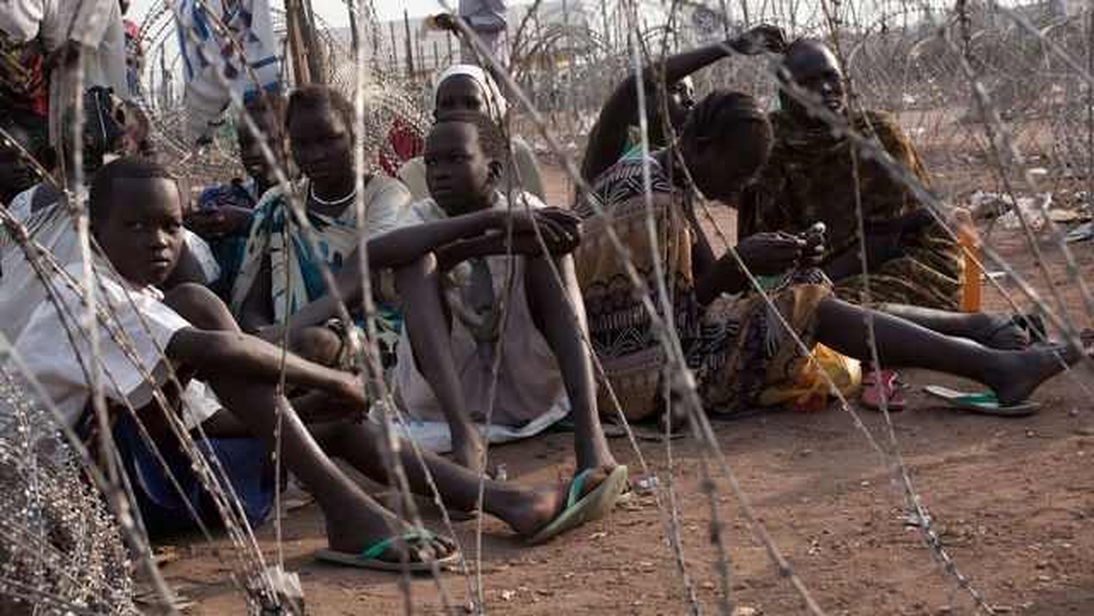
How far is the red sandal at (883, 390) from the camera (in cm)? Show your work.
Edges: (858, 398), (906, 398)
True span ≈ 14.0 cm
Apparent span = 906 - 858 = 48 px
Focal length ≈ 1260 px
Distance from the camera = focal length × true span / apparent span = 1260 × 14.0 / 48 = 367.5 cm
